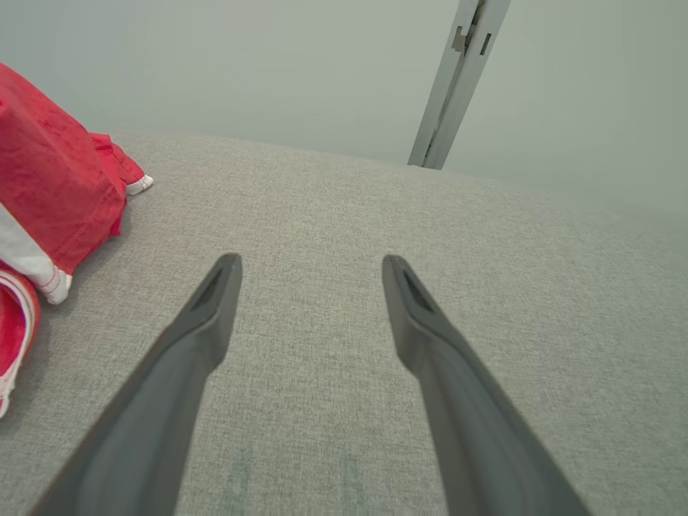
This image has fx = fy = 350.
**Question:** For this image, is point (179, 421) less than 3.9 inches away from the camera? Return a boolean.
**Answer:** true

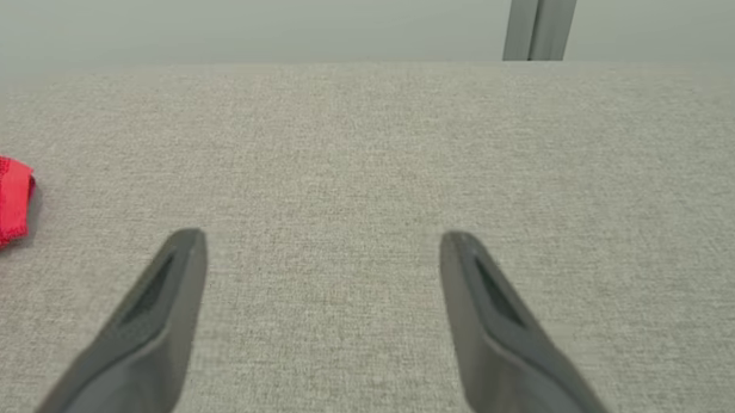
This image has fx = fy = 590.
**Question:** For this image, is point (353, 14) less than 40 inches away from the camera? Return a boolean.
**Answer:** true

